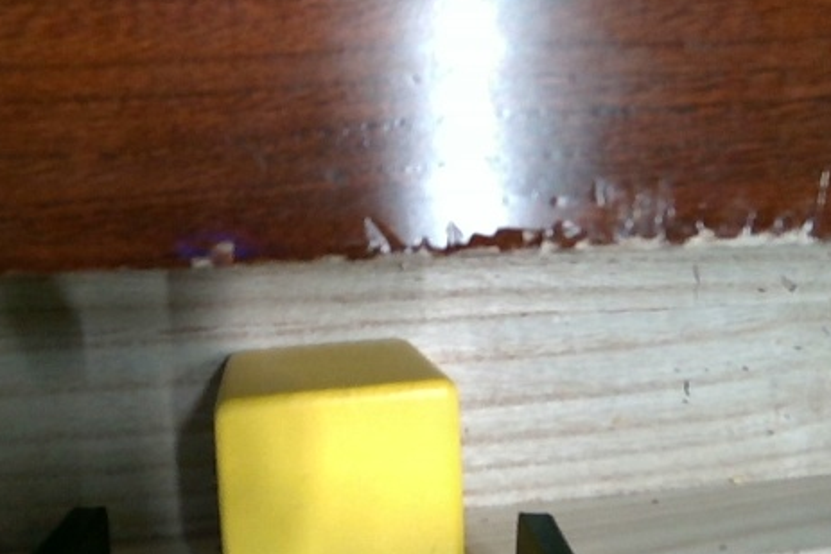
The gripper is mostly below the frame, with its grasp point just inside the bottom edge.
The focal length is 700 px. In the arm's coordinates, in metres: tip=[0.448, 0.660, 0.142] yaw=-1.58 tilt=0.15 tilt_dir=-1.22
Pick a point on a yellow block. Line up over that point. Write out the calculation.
Yellow block: pixel (340, 483)
Where the gripper would land: (319, 529)
Error right in the image ≈ 0.003 m
Error up in the image ≈ 0.018 m
Image right, in the arm's axes = (cos(yaw), sin(yaw)) = (cos(-1.58), sin(-1.58)) = (-0.009, -1.000)
Image up, in the arm's axes = (-sin(yaw), cos(yaw)) = (1.000, -0.009)
Move = error right × image right + error up × image up = 0.003 × (-0.009, -1.000) + 0.018 × (1.000, -0.009) = (0.018, -0.003) m
New position = tip + move = (0.448, 0.660) + (0.018, -0.003) = (0.466, 0.657) m
Distance to move = √(0.018² + (-0.003)²) = 0.018 m
Already lined up (within 0.02 m)? 0.018 < 0.02, so yes
